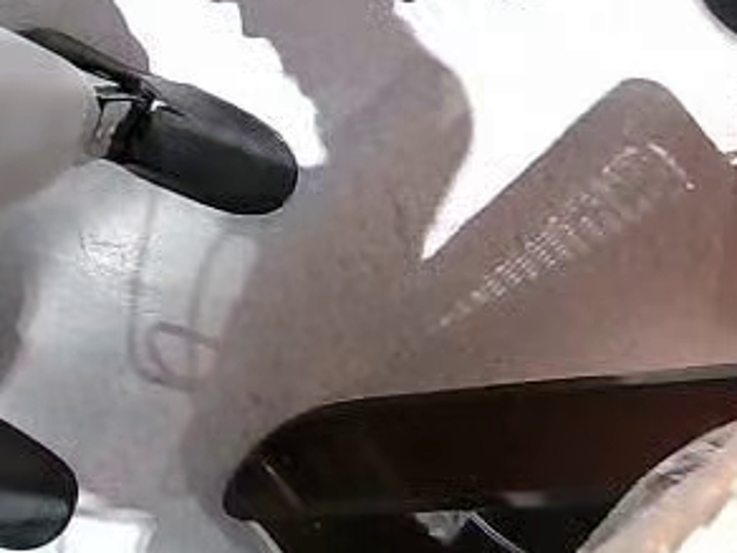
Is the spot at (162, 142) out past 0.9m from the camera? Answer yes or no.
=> No.
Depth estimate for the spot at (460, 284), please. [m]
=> 0.60m.
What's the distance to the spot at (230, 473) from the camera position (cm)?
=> 62cm.
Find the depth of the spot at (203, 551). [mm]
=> 646mm.
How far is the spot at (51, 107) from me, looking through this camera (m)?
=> 0.32m.
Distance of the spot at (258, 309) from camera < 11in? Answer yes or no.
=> No.
